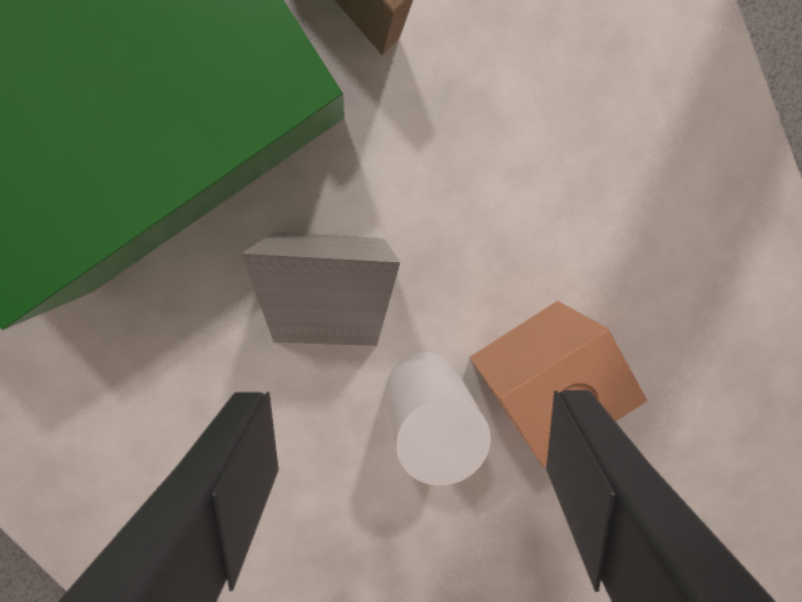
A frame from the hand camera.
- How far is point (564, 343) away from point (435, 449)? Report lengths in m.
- Approximately 0.085 m
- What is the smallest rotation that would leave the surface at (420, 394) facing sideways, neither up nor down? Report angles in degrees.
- Approximately 0 degrees
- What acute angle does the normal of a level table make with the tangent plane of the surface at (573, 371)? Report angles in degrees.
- Approximately 90 degrees
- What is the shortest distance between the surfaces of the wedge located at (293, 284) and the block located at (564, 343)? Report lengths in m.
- Approximately 0.057 m
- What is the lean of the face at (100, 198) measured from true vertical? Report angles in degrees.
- Approximately 90 degrees
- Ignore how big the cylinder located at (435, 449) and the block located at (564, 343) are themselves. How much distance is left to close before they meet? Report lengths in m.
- Approximately 0.011 m
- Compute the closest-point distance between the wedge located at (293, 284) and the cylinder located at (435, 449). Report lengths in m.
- Approximately 0.017 m
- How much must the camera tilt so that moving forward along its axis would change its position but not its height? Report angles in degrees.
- Approximately 75 degrees
